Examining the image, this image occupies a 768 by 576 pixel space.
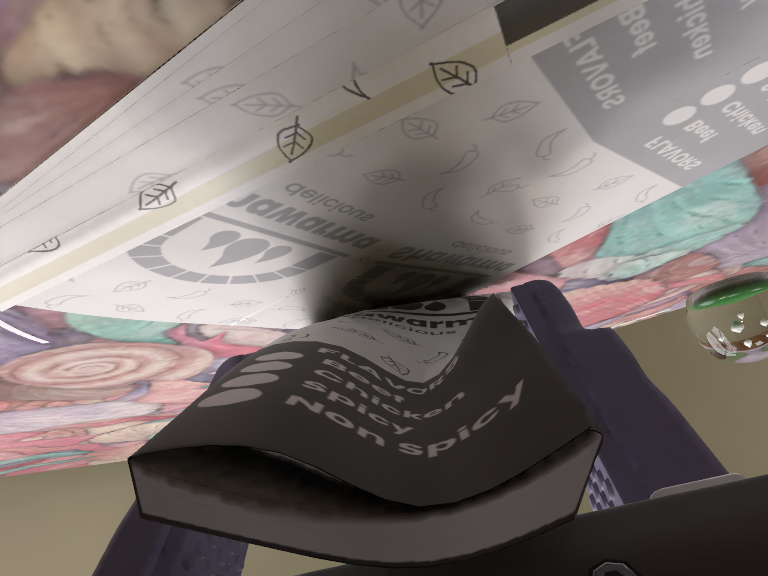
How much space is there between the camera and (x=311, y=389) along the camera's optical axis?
98 mm

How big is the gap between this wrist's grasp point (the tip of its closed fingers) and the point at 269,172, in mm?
54

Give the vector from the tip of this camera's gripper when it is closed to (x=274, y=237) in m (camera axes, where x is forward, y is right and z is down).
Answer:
(0.033, -0.036, -0.032)

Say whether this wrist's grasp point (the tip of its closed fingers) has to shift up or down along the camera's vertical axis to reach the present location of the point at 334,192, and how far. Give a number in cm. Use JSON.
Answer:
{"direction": "up", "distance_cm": 4.3}

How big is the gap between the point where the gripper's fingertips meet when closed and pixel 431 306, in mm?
89

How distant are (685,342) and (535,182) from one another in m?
1.759

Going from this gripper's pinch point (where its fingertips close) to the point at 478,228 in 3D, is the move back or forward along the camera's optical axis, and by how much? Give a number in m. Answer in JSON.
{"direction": "forward", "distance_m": 0.065}

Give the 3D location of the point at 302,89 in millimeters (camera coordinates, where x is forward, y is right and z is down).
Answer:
(120, -16, -40)

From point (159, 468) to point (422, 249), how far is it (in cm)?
16.4

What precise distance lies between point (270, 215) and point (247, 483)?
0.355 ft

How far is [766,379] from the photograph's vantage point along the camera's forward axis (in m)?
1.587

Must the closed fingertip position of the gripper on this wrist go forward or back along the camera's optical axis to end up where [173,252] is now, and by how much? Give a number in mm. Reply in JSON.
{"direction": "forward", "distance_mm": 28}

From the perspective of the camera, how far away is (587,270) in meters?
0.320

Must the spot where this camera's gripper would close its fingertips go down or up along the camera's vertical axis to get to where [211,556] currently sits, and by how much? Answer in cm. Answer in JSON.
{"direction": "down", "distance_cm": 2.9}

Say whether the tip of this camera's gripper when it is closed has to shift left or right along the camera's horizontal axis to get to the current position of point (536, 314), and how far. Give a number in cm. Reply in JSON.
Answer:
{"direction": "right", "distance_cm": 3.1}

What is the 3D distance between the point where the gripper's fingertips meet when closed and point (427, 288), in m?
0.127

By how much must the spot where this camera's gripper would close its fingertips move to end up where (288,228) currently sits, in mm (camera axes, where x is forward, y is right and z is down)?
(29, -31, -35)

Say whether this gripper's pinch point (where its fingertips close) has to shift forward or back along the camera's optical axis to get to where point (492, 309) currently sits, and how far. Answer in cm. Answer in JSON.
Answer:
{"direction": "back", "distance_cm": 2.8}

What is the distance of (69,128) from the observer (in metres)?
0.119

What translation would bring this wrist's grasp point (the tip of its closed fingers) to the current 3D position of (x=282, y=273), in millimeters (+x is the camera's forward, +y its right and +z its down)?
(65, -39, -22)
